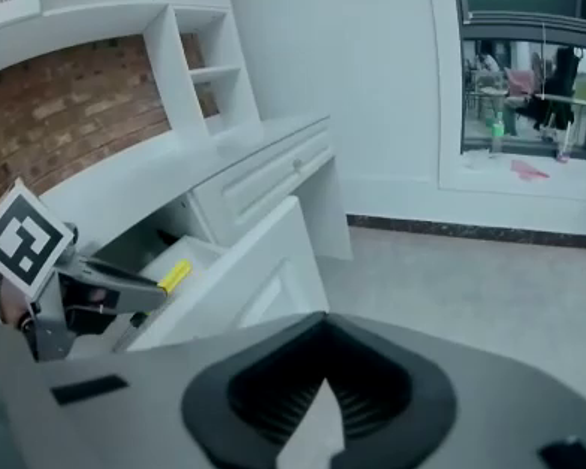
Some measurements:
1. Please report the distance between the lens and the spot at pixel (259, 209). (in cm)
52.9 cm
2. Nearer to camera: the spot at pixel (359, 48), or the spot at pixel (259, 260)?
the spot at pixel (259, 260)
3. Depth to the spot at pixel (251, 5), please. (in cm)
81.0 cm
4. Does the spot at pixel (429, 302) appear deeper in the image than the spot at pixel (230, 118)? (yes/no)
no
